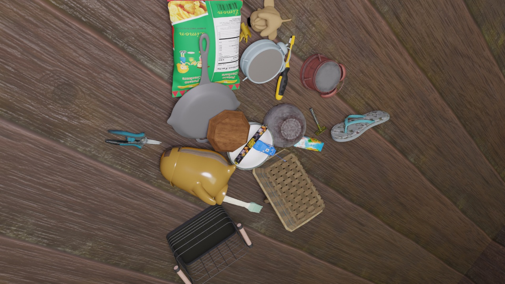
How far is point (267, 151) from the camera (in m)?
1.069
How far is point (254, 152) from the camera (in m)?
1.084
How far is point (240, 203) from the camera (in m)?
1.228
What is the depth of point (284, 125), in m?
1.110
